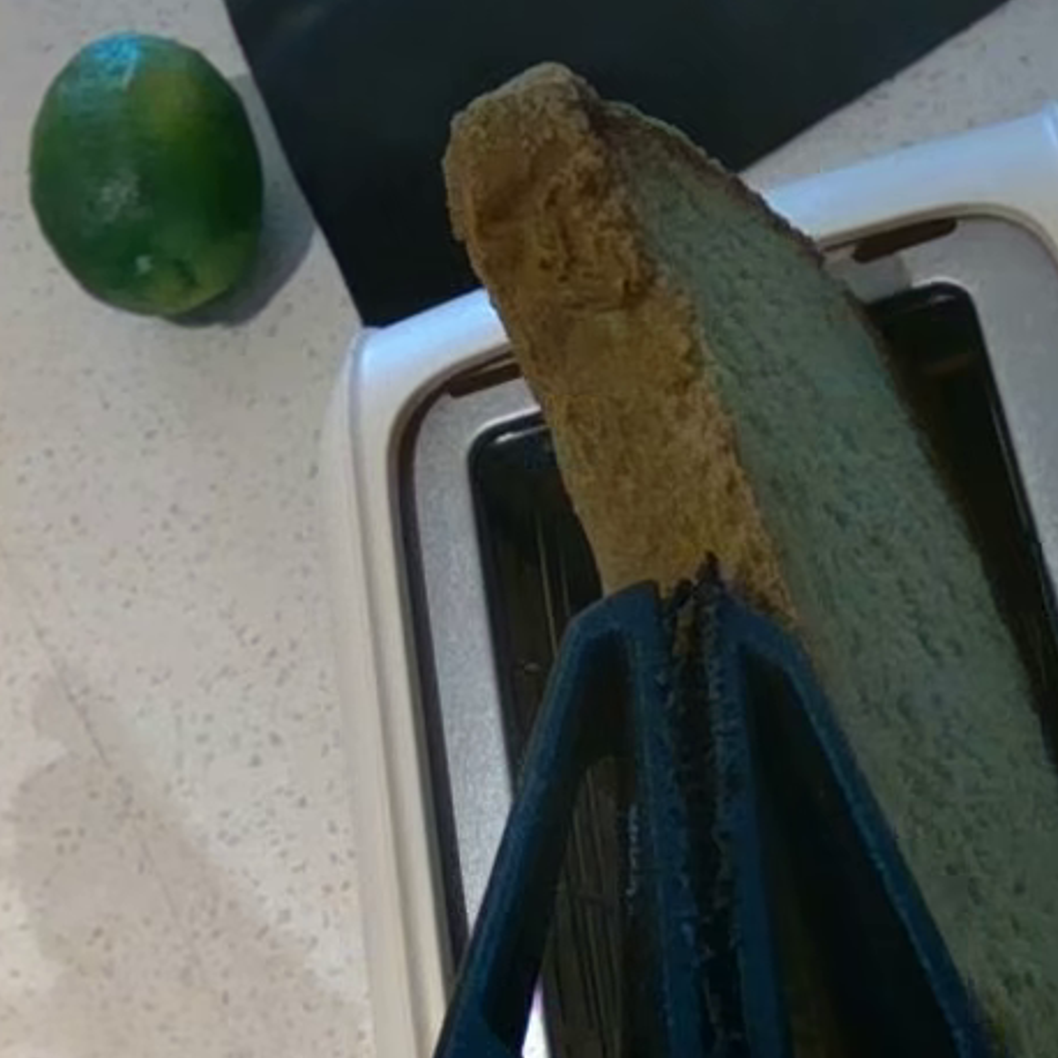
Q1. When the lime is moved to the bread, is the motion up or down in the image?
A1. down

Q2. For the bread to reach the lime, which depth direction relative to the camera is needed: farther or closer?
A2. farther

Q3. Horizontal direction for moving the bread to the lime? (left/right)
A3. left

Q4. With the gripper camera view in mind, would the lime be narrower than 10 centimeters? Answer yes or no.
A4. Yes.

